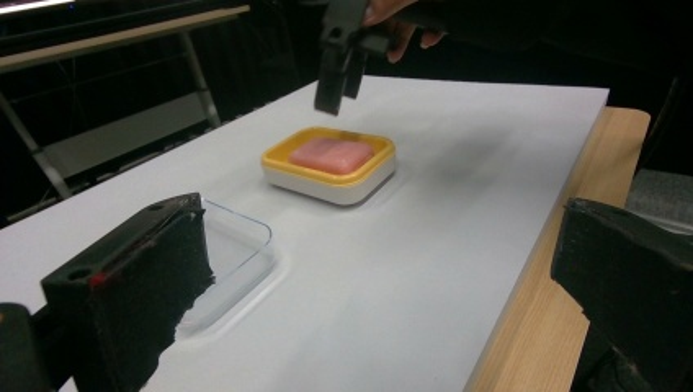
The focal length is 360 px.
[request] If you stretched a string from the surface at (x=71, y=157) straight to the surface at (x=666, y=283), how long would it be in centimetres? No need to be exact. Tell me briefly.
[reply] Straight line: 201 cm.
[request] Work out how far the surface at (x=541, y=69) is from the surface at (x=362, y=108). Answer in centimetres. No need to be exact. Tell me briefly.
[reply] approx 70 cm
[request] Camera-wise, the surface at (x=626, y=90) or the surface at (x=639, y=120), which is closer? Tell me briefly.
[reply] That's the surface at (x=639, y=120).
